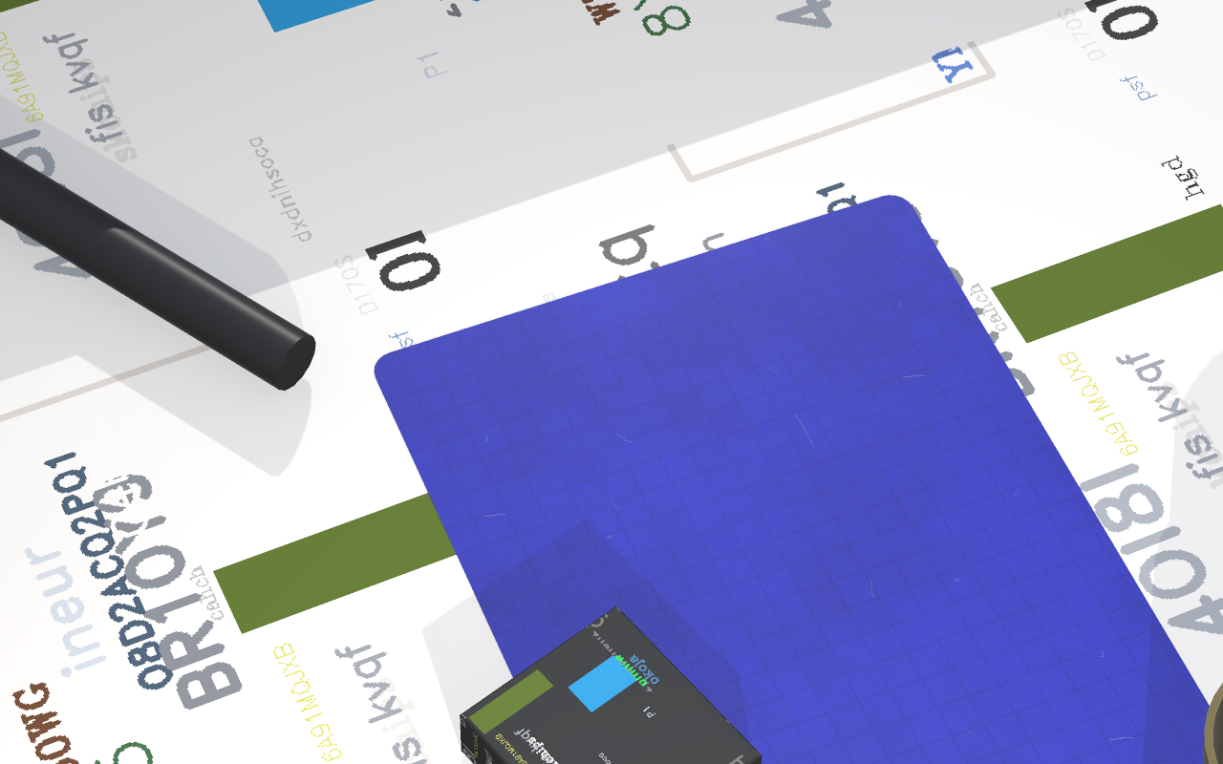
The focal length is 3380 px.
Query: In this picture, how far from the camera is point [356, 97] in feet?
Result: approx. 4.7 feet
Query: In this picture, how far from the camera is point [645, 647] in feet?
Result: approx. 4.1 feet
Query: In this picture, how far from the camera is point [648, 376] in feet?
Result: approx. 4.4 feet
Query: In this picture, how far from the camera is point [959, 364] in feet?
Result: approx. 4.4 feet
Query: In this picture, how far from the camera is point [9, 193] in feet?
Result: approx. 4.5 feet
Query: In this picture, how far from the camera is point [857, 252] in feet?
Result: approx. 4.5 feet
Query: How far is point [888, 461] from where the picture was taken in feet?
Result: approx. 4.3 feet
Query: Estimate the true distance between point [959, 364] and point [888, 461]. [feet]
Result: approx. 0.2 feet
